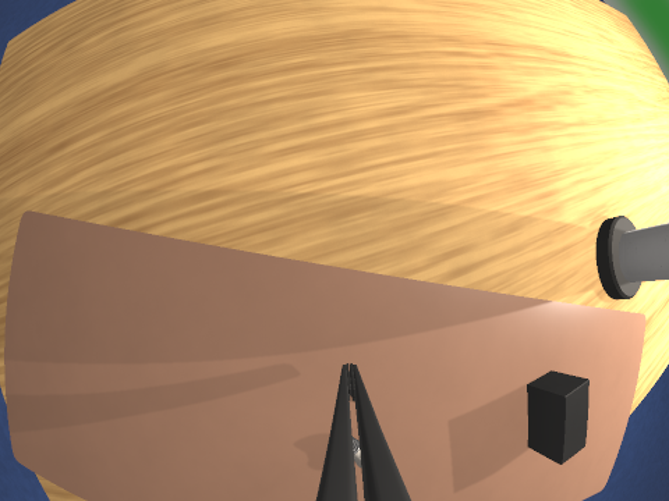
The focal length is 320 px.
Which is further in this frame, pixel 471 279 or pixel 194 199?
pixel 471 279

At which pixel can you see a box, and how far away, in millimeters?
(558, 415), 176 millimeters

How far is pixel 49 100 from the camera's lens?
0.605ft

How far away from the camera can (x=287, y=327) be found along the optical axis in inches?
7.68

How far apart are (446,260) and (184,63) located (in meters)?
0.261

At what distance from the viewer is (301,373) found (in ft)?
0.631

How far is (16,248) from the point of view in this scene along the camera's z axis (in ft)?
0.543

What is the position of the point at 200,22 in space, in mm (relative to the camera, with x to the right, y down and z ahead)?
(-119, -208, 216)

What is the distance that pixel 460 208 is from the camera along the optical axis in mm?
226

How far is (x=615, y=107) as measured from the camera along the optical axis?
0.298 m

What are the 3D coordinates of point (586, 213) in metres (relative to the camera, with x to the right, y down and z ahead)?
(0.259, -0.038, 0.252)

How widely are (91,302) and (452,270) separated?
26.2cm

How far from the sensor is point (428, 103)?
0.235 metres

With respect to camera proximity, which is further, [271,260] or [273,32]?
[273,32]

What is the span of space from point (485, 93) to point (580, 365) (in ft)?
0.905

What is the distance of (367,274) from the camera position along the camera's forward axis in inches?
8.16

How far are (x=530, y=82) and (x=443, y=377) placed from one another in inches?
12.21
